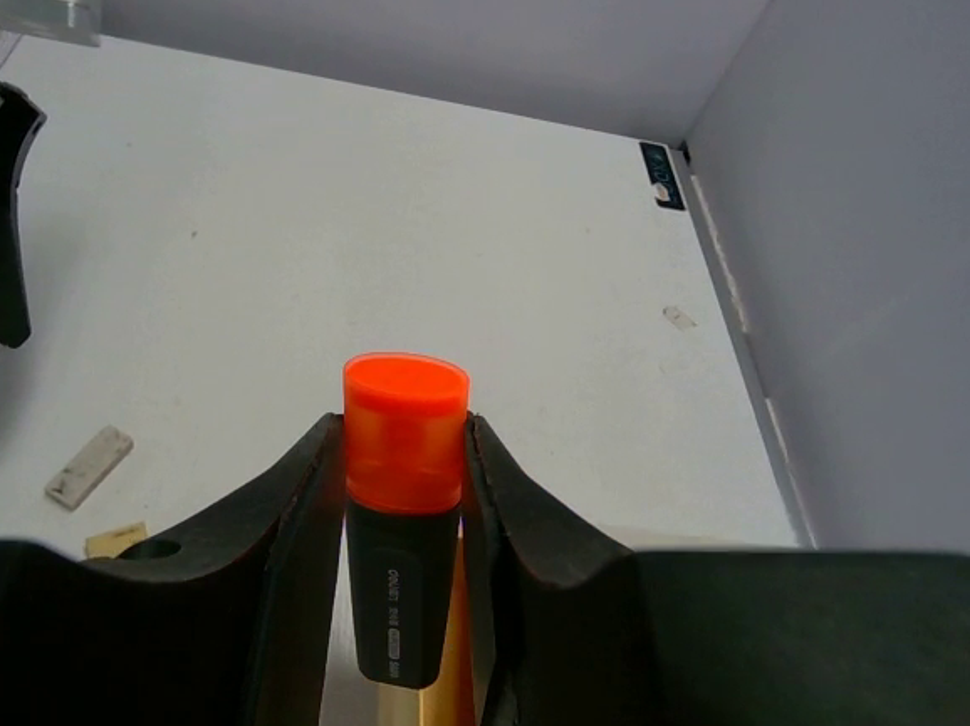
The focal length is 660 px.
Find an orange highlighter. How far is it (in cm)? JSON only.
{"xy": [405, 399], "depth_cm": 13.4}
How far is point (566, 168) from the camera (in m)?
0.711
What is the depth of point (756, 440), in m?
0.561
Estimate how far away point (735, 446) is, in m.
0.551
